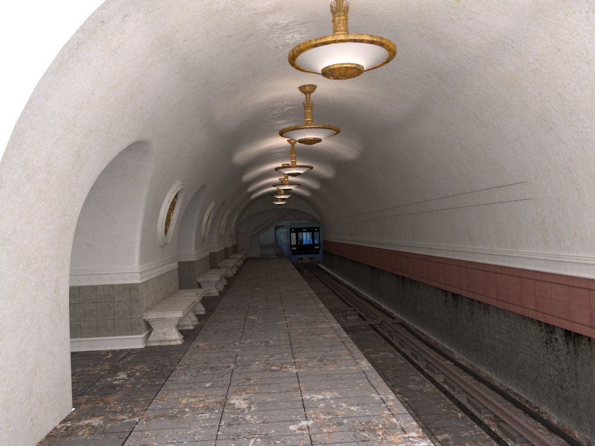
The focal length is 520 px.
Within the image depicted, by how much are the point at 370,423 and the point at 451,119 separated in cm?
488

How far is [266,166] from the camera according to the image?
1783cm

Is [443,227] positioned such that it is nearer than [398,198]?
Yes

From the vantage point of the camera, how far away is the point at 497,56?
18.1 ft

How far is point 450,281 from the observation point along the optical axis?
408 inches

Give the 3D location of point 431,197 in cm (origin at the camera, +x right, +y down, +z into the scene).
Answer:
(278, -54, 1069)

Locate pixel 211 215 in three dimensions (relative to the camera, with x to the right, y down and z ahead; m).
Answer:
(-2.66, -0.24, 15.86)

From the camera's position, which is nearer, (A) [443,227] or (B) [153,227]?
(B) [153,227]

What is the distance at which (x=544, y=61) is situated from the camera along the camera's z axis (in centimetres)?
506

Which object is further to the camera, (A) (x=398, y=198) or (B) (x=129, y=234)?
(A) (x=398, y=198)

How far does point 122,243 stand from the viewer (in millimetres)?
7756

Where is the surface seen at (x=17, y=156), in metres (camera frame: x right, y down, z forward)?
(-1.98, -0.47, 3.65)

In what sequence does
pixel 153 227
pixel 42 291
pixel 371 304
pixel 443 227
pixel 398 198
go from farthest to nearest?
pixel 371 304 > pixel 398 198 > pixel 443 227 > pixel 153 227 > pixel 42 291

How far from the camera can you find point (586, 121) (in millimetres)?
5163

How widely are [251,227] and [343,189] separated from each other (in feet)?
49.6

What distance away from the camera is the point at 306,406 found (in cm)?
484

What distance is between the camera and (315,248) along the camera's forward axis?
1277 inches

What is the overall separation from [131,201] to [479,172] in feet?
17.5

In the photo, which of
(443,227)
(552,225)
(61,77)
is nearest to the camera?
(61,77)

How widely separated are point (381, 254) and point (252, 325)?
26.9 feet

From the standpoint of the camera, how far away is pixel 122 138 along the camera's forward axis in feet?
18.2

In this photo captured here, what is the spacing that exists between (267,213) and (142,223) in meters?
25.6

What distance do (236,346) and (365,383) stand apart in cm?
263
